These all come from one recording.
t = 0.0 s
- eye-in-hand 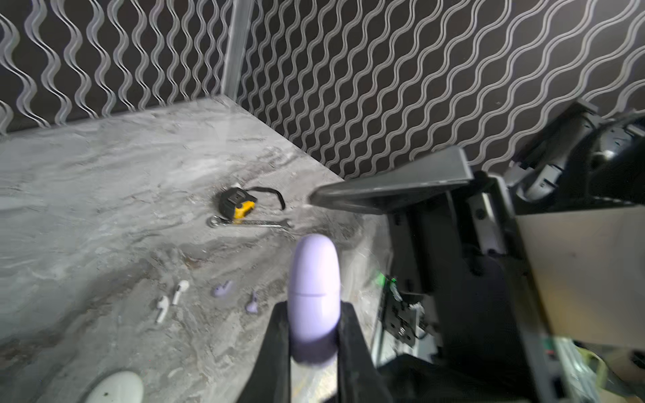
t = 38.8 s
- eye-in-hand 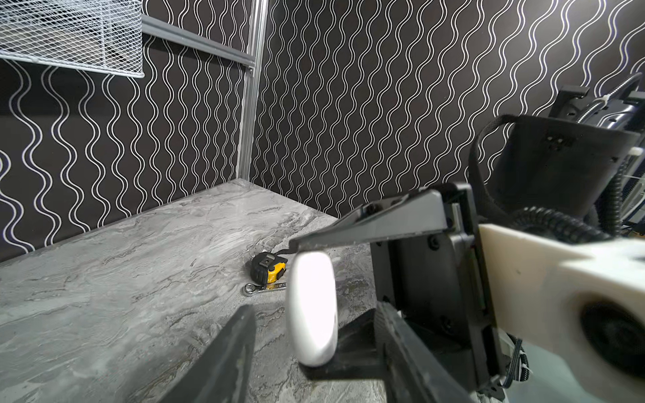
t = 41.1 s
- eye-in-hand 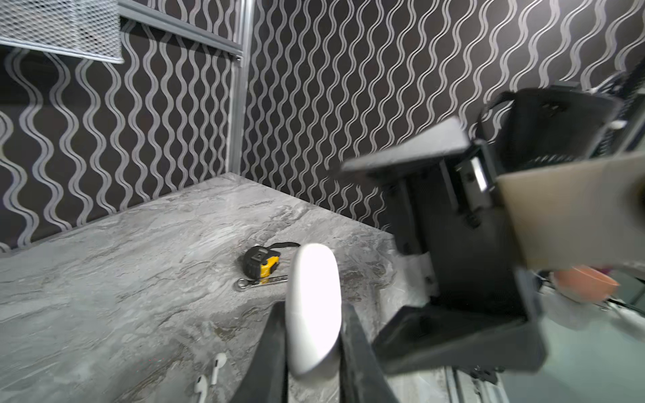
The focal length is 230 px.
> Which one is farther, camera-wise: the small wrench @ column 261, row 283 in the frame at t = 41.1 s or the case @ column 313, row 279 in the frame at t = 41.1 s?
The small wrench
